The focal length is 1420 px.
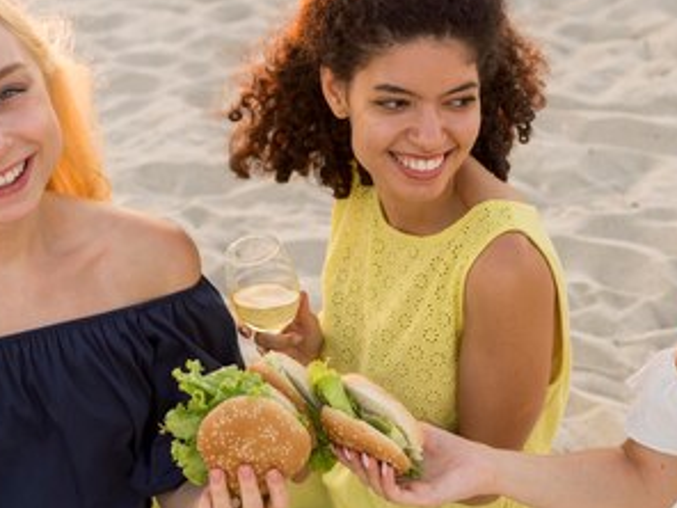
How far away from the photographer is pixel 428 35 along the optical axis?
3.33m

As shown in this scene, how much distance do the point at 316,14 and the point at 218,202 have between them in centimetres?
267

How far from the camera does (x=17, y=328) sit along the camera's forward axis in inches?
127

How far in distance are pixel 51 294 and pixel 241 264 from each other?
437mm

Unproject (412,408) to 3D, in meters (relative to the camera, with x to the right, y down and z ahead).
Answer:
(0.18, 0.38, 3.51)

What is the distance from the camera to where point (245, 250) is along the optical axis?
3.30m

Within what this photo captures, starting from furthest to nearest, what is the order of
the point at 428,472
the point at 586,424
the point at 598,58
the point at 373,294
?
the point at 598,58 > the point at 586,424 > the point at 373,294 > the point at 428,472

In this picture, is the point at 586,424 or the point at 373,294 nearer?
the point at 373,294

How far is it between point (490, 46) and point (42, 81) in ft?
3.46

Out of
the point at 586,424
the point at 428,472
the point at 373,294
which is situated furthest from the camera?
the point at 586,424

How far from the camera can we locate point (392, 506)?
3509mm

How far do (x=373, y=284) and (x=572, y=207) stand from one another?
2.57 m

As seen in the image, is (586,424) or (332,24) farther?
(586,424)

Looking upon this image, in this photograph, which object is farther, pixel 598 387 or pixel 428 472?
pixel 598 387

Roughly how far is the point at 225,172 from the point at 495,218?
317cm

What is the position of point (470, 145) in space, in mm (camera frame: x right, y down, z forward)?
(315, -260, 3402)

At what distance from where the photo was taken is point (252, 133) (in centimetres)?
402

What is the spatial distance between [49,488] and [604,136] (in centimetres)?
394

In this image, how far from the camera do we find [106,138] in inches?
266

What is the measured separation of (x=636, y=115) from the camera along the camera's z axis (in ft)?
21.7

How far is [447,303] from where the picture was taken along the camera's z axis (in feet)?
11.2

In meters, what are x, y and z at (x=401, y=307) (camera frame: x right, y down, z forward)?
(0.16, 0.13, 3.50)

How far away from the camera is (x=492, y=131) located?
3.72m
